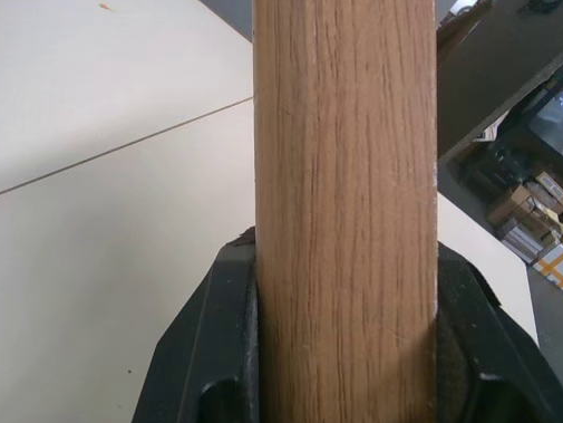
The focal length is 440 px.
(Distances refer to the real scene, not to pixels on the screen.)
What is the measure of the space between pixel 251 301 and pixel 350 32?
4.5cm

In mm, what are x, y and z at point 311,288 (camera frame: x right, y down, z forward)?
(4, 11, 66)

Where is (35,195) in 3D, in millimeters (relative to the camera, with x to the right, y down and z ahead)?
(-132, -8, 238)

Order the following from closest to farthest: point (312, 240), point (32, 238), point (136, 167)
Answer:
point (312, 240)
point (32, 238)
point (136, 167)

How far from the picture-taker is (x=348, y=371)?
0.217 ft

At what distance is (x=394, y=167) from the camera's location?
0.067 metres

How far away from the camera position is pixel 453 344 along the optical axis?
0.061 metres

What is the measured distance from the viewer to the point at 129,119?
334 mm

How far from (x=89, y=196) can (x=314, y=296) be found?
22.5cm

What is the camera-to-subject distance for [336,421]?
0.220 ft

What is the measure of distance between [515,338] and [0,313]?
197mm

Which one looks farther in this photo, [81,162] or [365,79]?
[81,162]

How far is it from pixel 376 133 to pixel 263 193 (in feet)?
0.068

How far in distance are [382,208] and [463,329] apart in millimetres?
21

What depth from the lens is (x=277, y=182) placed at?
0.071 meters

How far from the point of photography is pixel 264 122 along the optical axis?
0.074m

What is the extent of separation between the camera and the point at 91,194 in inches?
10.23

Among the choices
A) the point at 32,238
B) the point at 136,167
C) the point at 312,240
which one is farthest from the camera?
the point at 136,167

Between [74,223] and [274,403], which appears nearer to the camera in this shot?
[274,403]

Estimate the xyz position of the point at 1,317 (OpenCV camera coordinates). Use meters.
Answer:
(-0.116, 0.044, 0.185)

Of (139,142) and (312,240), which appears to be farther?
(139,142)

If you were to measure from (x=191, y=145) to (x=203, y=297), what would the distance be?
11.63 inches

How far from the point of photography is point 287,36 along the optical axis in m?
0.070
